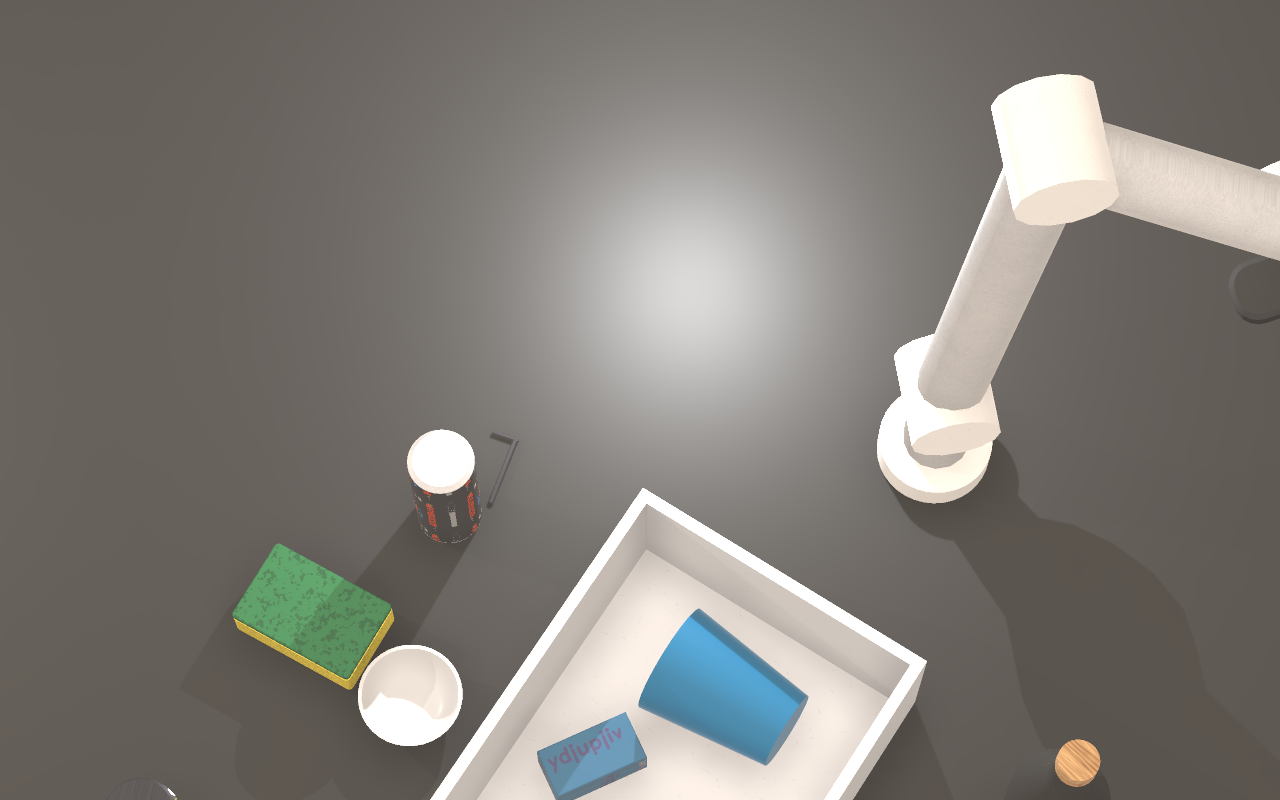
Distance of the can at [445, 486] relative to the cup at [722, 691]? Give it in m. Round it. Answer in JSON.
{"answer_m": 0.3}
Please compute the straight-line distance between the box at [592, 758] and point [221, 611]. Give it in m. Round it. Answer in JSON.
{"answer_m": 0.3}
Estimate the real-world distance between the sponge at [313, 616] and point [966, 437]. Give it in m. Round it. Answer in JSON.
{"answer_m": 0.5}
What depth does the camera see the box at [592, 758] at? Give it in m. Round it. Answer in JSON.
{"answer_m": 2.6}
Distance of the sponge at [313, 616] from the lens? Give it in m. Round it. Answer in JSON.
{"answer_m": 2.6}
In this image, is the can at [445, 486] over 1 m away from the camera? Answer in JSON.
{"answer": true}
camera to the cup at [722, 691] distance pls
Give it in m. Round it. Answer in JSON.
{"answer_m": 2.5}
